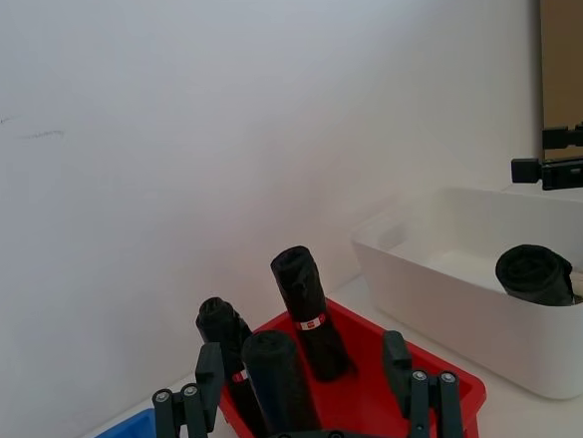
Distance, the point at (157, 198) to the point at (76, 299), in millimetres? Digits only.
148
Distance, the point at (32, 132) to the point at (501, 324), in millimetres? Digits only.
501
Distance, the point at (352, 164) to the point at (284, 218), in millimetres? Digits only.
139
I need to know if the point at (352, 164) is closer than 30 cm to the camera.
nope
